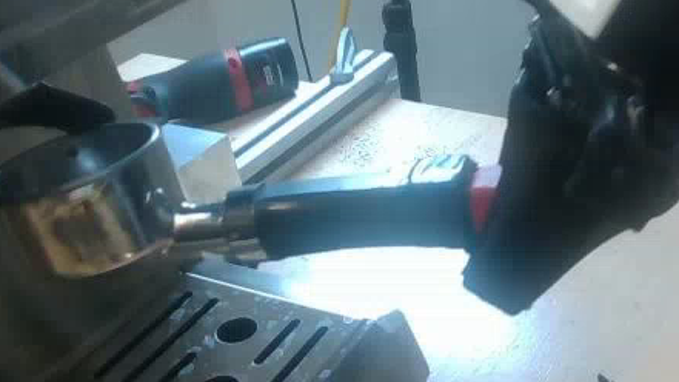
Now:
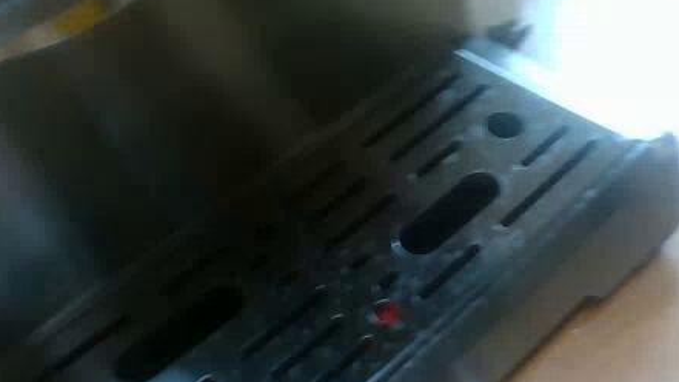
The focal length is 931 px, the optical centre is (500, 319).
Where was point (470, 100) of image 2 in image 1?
[201, 314]
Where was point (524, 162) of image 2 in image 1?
[259, 359]
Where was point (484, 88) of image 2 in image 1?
[214, 301]
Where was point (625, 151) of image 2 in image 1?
[355, 330]
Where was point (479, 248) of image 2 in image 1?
out of view
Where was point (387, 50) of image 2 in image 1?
[110, 284]
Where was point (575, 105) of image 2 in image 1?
[302, 300]
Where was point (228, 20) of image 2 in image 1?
out of view
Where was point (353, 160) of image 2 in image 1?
out of view
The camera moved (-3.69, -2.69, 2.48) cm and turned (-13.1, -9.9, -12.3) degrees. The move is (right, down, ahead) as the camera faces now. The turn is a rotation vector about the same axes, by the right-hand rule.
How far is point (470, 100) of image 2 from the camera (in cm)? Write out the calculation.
Match in image 1: (201, 314)
Lens distortion: small
Without the rotation = (201, 314) rotated by (13.1, 9.9, 12.3) degrees = (394, 56)
Disparity in x = 394 - 470 = -76 px
Pixels from centre = 394 - 500 = -106 px
Depth = (focal length * move right - pixels from centre * move ahead) / disparity = (931 * (-3.69) - (-106) * 2.48) / (-76) = (-3435.39 - (-262.88)) / (-76) = -3172.51 / (-76) = 41.7 cm
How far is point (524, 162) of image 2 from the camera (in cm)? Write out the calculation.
Match in image 1: (259, 359)
Lens distortion: small
Without the rotation = (259, 359) rotated by (13.1, 9.9, 12.3) degrees = (441, 112)
Disparity in x = 441 - 524 = -83 px
Pixels from centre = 441 - 500 = -59 px
Depth = (focal length * move right - pixels from centre * move ahead) / disparity = (931 * (-3.69) - (-59) * 2.48) / (-83) = (-3435.39 - (-146.32)) / (-83) = -3289.07 / (-83) = 39.6 cm
